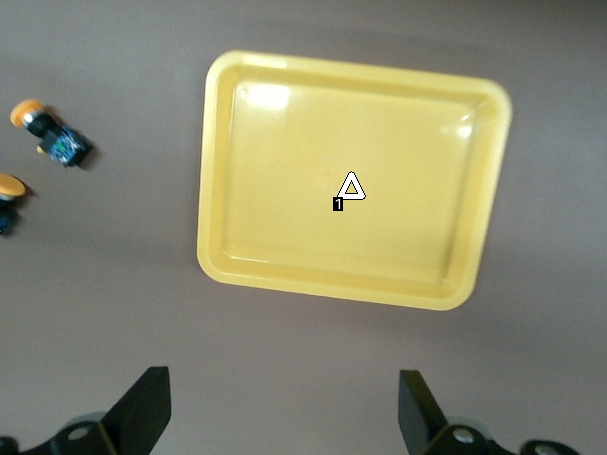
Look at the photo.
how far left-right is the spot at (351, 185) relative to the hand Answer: Right: 0.060 meters.
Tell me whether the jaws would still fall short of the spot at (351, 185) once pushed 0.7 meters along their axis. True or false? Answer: False.
